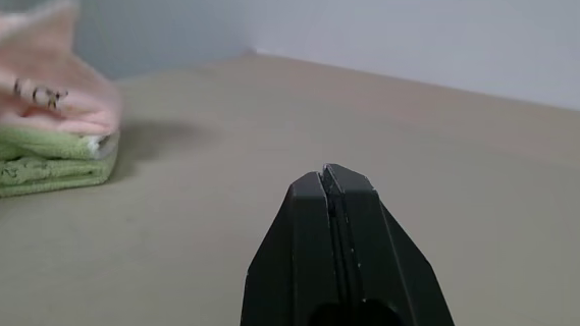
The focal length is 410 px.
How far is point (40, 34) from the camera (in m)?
0.34
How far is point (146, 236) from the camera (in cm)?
29.7
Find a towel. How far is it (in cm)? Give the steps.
Pixel: (30, 83)
Opposite edges: (41, 128), (54, 1)
Size in the image = √((54 − 41)² + (128 − 1)²) = 128 px
Physical size ≈ 11.8 cm
Depth = focal length × physical size / size in the image = 410 × 11.8 / 128 = 37.8 cm
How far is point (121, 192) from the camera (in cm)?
36.5
